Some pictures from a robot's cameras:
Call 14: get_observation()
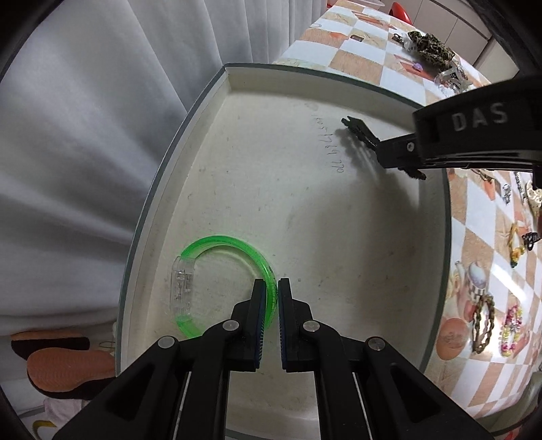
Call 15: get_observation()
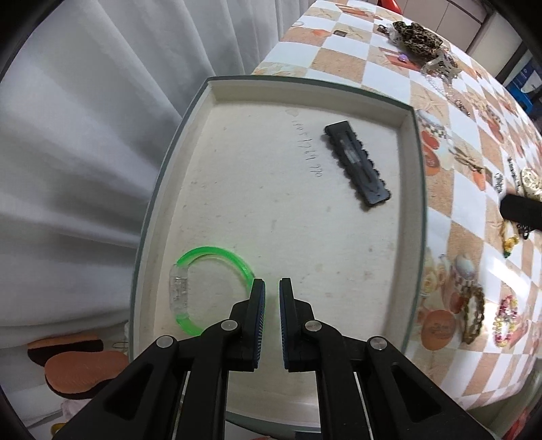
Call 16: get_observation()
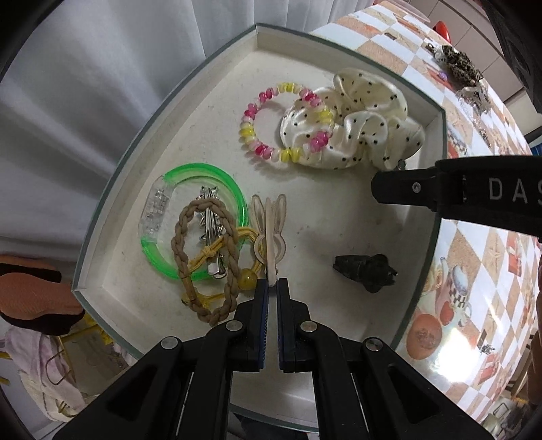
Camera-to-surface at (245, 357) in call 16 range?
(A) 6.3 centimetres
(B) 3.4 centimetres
A
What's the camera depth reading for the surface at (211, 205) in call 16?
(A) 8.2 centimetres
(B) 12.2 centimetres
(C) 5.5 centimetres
B
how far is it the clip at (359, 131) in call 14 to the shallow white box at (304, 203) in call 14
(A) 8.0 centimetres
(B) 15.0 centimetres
A
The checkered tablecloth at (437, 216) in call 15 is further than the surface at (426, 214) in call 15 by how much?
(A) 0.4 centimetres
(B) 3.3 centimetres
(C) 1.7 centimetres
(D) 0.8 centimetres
B
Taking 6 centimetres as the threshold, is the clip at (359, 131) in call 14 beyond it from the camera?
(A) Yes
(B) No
A
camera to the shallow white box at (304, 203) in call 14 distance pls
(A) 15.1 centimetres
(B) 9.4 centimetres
A
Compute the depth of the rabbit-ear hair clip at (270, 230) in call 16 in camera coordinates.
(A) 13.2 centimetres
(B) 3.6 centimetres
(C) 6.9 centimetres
A
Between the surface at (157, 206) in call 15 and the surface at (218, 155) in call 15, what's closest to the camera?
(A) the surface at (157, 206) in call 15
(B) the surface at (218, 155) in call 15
A
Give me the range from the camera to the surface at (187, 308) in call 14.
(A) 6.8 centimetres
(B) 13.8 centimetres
B
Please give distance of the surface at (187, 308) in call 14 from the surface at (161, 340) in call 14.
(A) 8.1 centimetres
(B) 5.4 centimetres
A
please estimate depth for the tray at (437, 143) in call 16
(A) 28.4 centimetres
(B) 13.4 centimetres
B
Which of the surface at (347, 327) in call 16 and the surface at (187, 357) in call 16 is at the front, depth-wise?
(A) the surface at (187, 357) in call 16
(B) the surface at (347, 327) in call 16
A
